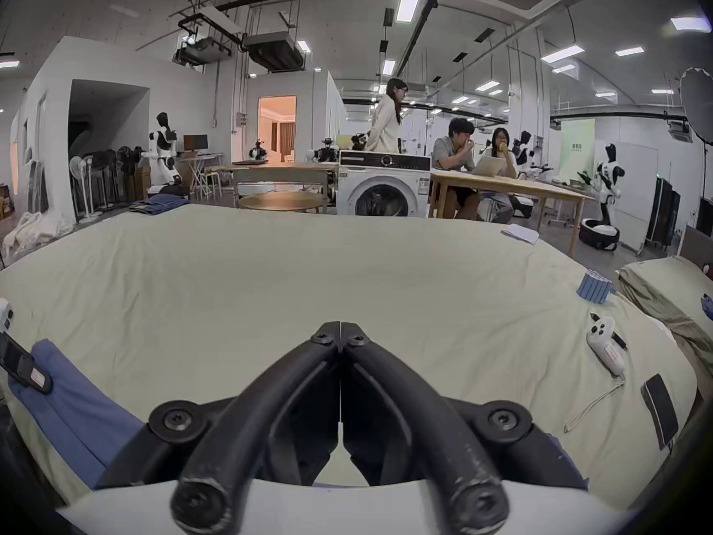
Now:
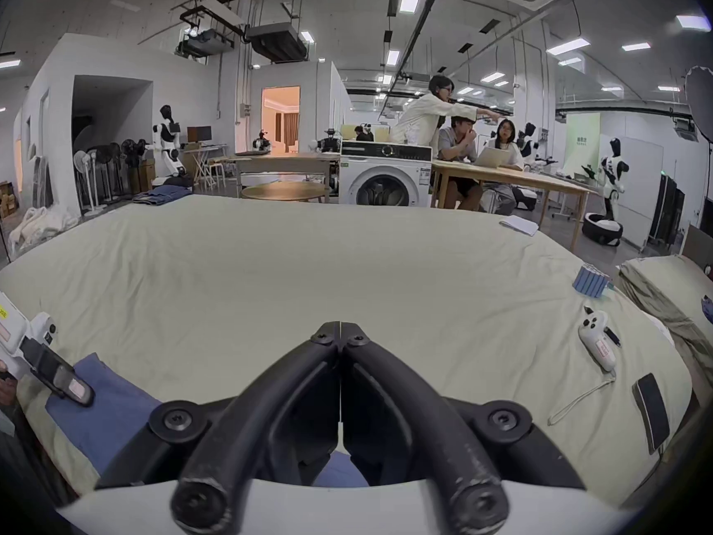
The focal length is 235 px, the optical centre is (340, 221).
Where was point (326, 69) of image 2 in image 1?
[323, 79]
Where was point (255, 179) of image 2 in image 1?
[251, 188]
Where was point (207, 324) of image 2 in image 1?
[210, 344]
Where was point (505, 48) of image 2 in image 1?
[500, 57]
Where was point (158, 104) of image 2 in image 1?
[155, 111]
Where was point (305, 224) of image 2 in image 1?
[306, 236]
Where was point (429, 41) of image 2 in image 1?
[424, 50]
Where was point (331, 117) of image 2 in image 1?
[327, 127]
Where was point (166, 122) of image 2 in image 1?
[162, 130]
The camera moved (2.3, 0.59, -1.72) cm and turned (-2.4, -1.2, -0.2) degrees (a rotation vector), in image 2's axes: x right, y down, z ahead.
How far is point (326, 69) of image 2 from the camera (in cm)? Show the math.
Match in image 1: (323, 79)
Lens distortion: too large to triangulate
Depth by eye ≈ 551.1 cm
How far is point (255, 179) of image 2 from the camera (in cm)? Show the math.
Match in image 1: (251, 188)
Lens distortion: small
Without the rotation = (251, 188) rotated by (2.4, 1.2, 0.2) degrees = (256, 178)
Parallax in x = 256 - 255 = 1 px, too small to triangulate
Depth by eye ≈ 366.9 cm
